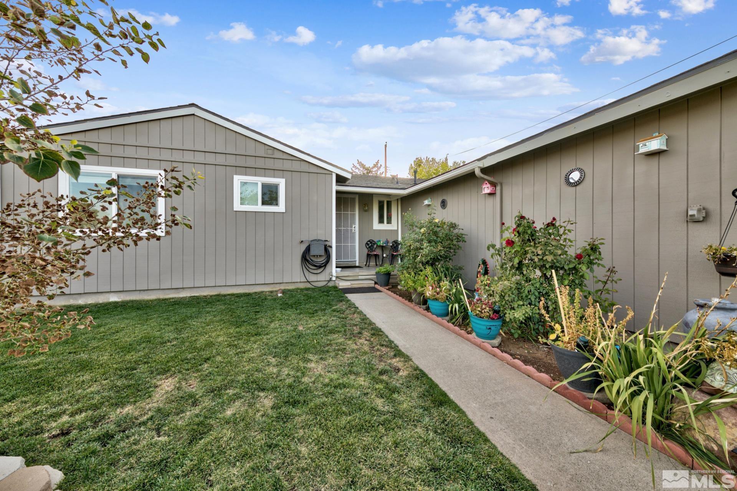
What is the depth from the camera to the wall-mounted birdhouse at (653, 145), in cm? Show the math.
Edges: (635, 147), (667, 140)
Actual size across the line of sight ~ 32.6 cm
Apparent size = sqrt((667 - 635)**2 + (147 - 140)**2) = 33 px
Focal length ~ 280 px
Depth = focal length * actual size / apparent size = 280 * 32.6 / 33 = 276.6 cm
